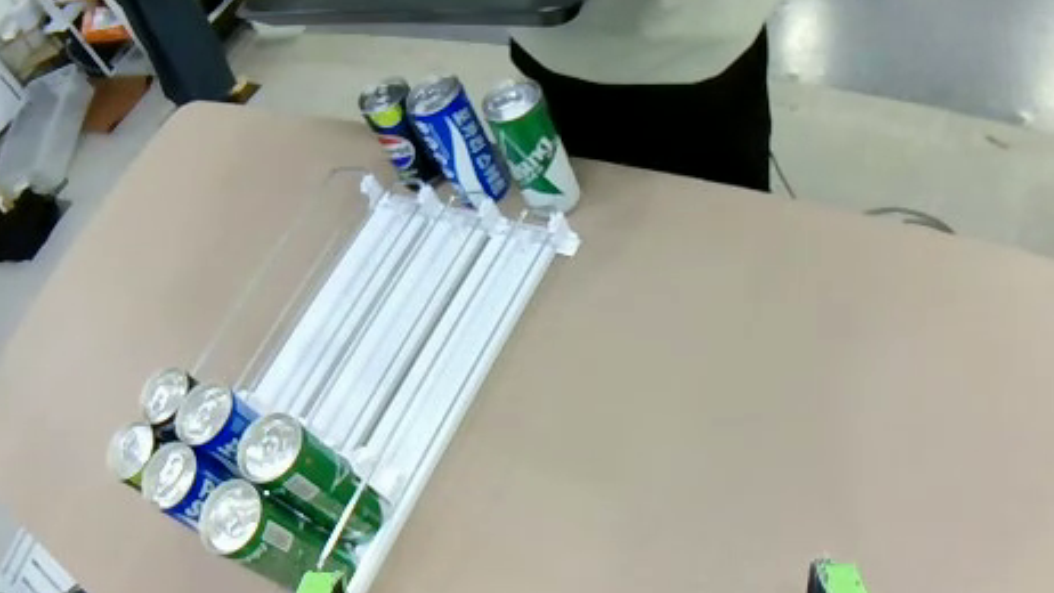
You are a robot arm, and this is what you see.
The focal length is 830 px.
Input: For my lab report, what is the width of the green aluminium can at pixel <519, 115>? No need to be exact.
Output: About 5 cm
